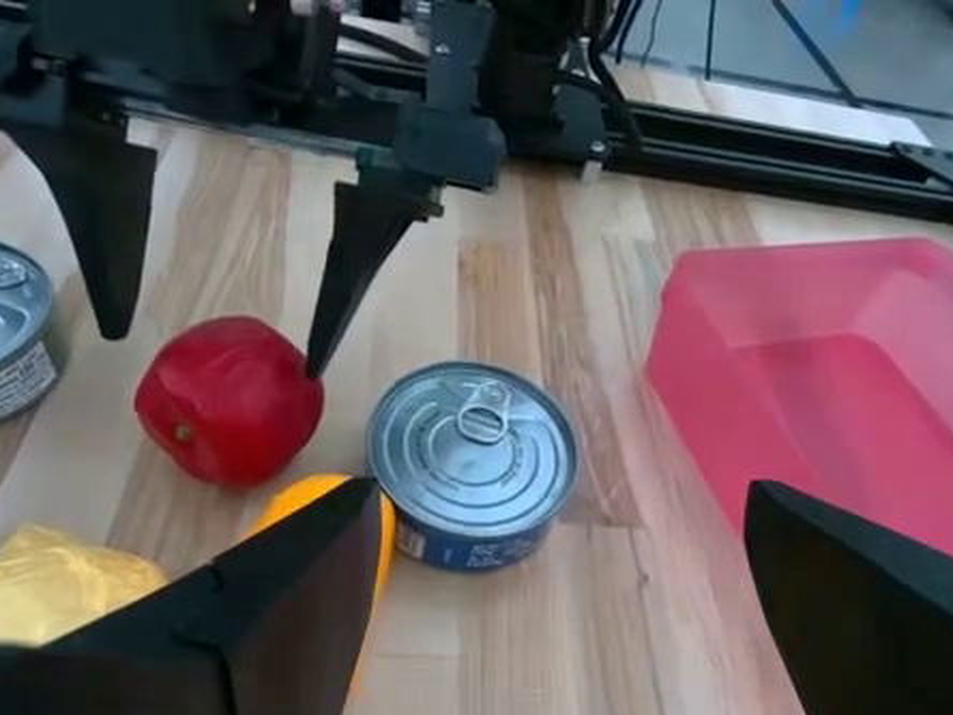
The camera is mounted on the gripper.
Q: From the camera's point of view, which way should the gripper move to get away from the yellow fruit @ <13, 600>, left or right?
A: right
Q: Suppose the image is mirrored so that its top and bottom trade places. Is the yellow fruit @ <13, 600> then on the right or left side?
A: left
